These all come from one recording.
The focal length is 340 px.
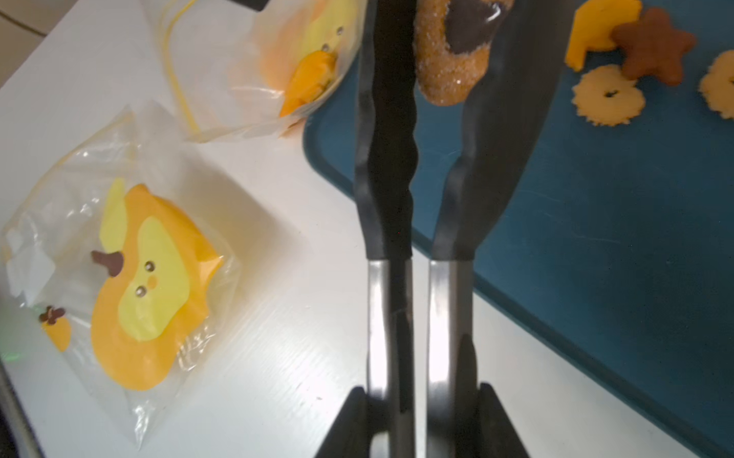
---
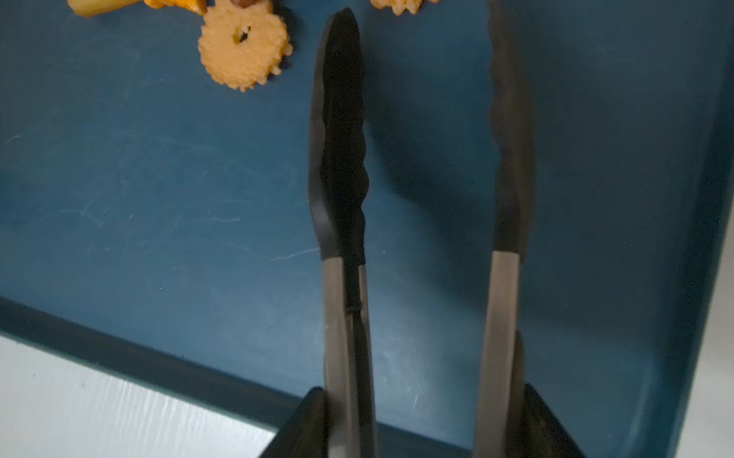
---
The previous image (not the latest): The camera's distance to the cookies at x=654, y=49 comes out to 19.0 cm.
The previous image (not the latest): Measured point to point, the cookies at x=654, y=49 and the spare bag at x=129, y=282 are 39.0 cm apart.
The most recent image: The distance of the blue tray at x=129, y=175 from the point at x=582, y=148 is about 20.4 cm.
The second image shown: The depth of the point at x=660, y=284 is 11.8 cm.
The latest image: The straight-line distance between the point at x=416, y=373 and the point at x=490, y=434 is 6.2 cm.
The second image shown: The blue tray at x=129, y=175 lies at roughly 18.0 cm from the camera.
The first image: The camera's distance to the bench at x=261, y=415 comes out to 26.0 cm.
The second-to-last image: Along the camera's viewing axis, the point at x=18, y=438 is 33.0 cm out.
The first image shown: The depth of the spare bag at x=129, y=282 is 27.9 cm.
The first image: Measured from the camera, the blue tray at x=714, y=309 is 17.1 cm away.
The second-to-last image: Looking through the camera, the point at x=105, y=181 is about 29.8 cm away.
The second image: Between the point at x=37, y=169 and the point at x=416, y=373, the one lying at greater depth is the point at x=37, y=169.
